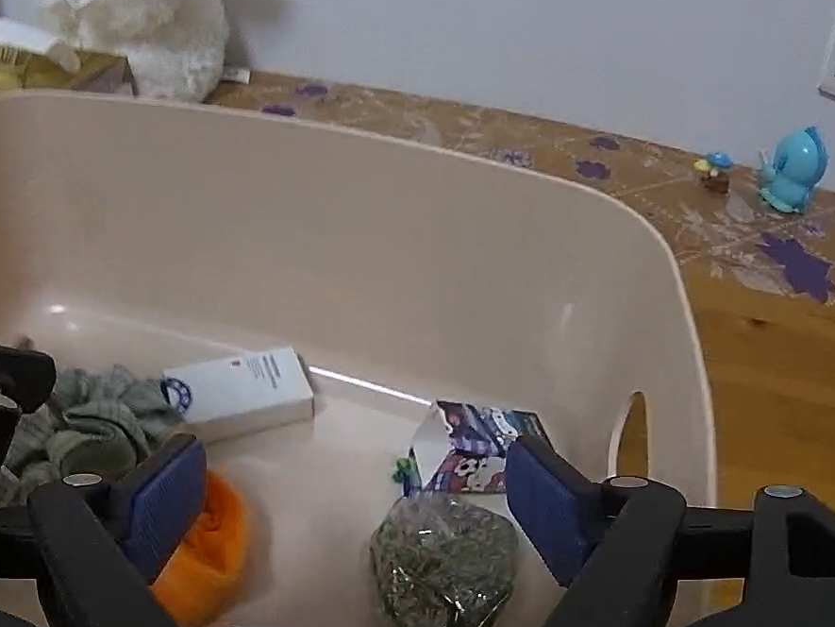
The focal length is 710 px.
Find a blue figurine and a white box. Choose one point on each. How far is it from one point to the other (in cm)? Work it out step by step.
Blue figurine: at (791, 171), depth ≈ 47.7 cm
White box: at (248, 388), depth ≈ 28.9 cm
Offset across the image ≈ 40.3 cm
Depth offset = 47.7 - 28.9 = 18.8 cm
Total distance = sqrt(offset across the image^2 + depth offset^2) = sqrt(40.3^2 + 18.8^2) = 44.5 cm
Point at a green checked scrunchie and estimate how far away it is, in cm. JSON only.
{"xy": [88, 426], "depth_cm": 23.9}
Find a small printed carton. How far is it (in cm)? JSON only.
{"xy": [475, 445], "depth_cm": 25.6}
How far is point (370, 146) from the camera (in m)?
0.259
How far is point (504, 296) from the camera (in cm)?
27.3
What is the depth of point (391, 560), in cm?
23.0
